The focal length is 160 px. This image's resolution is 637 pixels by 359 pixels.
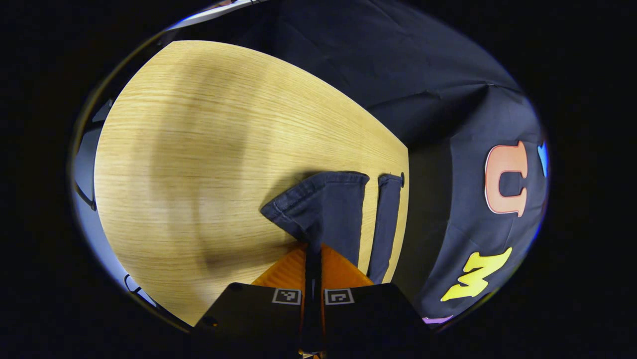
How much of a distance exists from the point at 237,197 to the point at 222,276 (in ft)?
0.26

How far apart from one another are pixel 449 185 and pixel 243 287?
661 mm

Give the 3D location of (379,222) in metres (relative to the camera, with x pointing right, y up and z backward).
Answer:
(0.132, -0.094, -0.313)

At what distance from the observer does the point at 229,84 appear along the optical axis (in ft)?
0.31

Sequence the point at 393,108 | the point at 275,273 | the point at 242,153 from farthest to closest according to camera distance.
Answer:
the point at 393,108
the point at 242,153
the point at 275,273

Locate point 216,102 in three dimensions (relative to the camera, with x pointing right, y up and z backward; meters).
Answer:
(-0.079, 0.071, -0.090)

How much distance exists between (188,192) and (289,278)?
94 mm

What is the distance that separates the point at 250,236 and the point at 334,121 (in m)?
0.18

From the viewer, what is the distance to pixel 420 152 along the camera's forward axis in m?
0.56

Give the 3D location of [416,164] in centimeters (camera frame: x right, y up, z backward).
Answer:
(41.1, 8.8, -57.4)

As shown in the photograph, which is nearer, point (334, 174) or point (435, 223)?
point (334, 174)

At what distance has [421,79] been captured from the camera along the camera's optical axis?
0.40 meters

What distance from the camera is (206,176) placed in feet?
0.30

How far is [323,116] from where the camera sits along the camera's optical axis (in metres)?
0.18

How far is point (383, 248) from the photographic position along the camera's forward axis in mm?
347

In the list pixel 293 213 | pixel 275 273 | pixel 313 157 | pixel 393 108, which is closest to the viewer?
pixel 275 273

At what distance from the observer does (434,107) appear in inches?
18.79

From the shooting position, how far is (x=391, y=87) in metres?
0.50

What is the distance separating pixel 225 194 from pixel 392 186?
1.136 feet

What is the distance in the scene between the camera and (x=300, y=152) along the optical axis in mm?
159

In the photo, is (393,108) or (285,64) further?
(393,108)

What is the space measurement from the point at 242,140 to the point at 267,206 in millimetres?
64

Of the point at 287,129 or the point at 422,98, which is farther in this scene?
the point at 422,98
